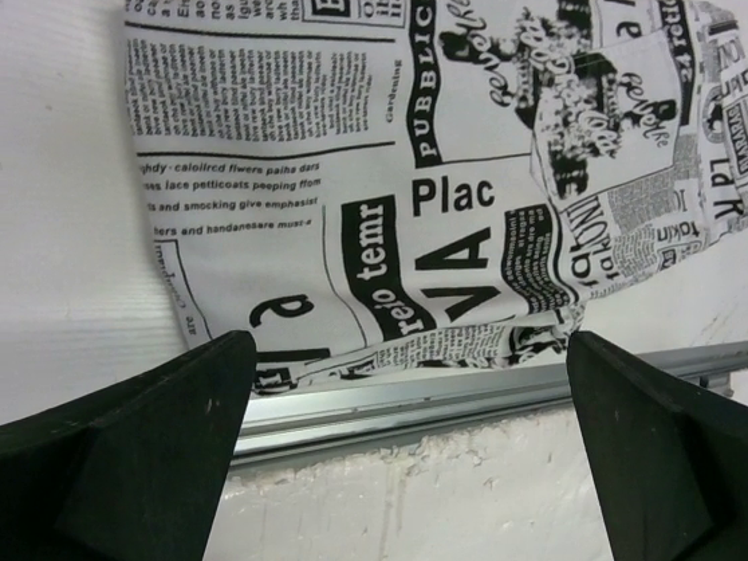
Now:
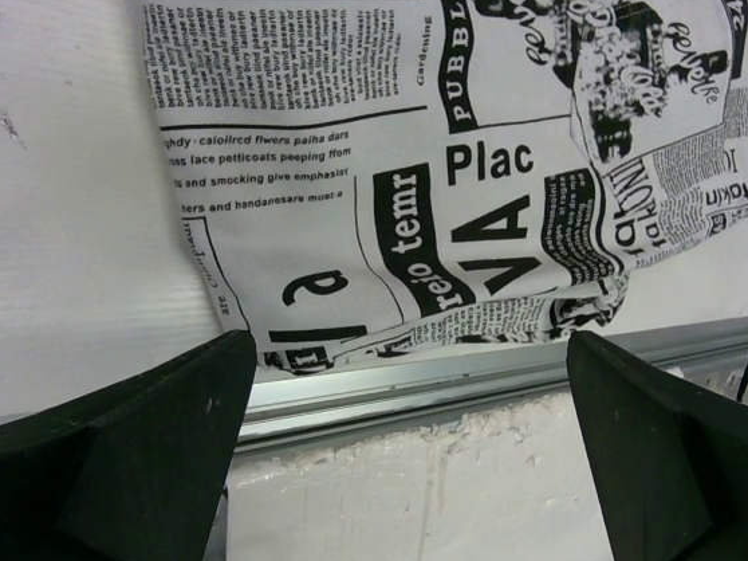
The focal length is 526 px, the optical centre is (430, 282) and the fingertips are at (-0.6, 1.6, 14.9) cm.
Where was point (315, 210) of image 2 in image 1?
[284, 236]
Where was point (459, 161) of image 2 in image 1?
[424, 194]
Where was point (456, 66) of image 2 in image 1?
[423, 106]
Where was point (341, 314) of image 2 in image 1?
[305, 337]
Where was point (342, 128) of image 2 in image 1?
[313, 160]
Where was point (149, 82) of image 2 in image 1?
[128, 110]
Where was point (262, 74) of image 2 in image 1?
[238, 108]
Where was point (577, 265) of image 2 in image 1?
[534, 294]
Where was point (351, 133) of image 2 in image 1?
[322, 165]
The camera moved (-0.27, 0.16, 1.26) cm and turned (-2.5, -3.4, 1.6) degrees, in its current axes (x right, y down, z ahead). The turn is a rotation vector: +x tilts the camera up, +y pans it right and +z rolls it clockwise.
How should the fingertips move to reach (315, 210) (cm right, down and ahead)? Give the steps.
In image 1: (284, 236)
Lens distortion: small
Without the rotation = (284, 236) rotated by (2.5, 3.4, -1.6) degrees = (315, 217)
Disparity in y = 217 - 210 = 7 px, too small to triangulate
Estimated depth: about 24.1 cm
Right of the camera = (x - centre x) * depth / focal length = (315 - 430) * 24.1 / 526 = -5.3 cm
Down from the camera = (y - centre y) * depth / focal length = (210 - 282) * 24.1 / 526 = -3.3 cm
From the fingertips = (right, down, depth) - fingertips = (-5.3, -3.3, 24.1) - (-0.6, 1.6, 14.9) = (-4.7, -4.9, 9.2) cm
Is that point where the fingertips would close? no
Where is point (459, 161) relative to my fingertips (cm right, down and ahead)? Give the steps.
In image 1: (424, 194)
Lens distortion: small
Without the rotation = (424, 194) rotated by (2.5, 3.4, -1.6) degrees = (453, 170)
Disparity in y = 170 - 161 = 9 px, too small to triangulate
Estimated depth: about 26.3 cm
Right of the camera = (x - centre x) * depth / focal length = (459 - 430) * 26.3 / 526 = 1.5 cm
Down from the camera = (y - centre y) * depth / focal length = (161 - 282) * 26.3 / 526 = -6.1 cm
From the fingertips = (right, down, depth) - fingertips = (1.5, -6.1, 26.3) - (-0.6, 1.6, 14.9) = (2.1, -7.7, 11.4) cm
Is that point where the fingertips would close? no
